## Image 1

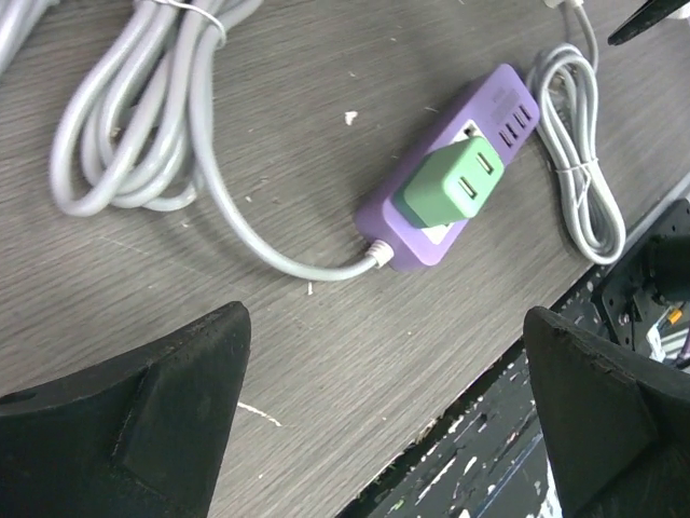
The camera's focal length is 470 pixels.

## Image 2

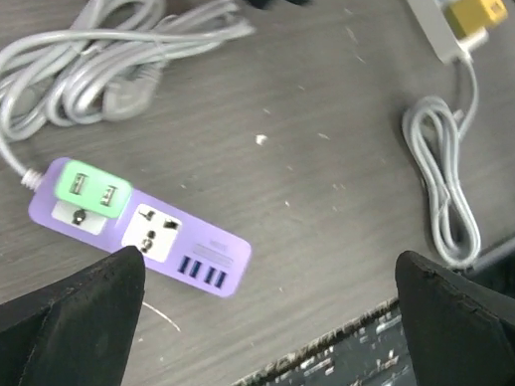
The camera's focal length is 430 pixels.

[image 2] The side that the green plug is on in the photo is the left.
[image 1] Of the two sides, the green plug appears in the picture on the right.
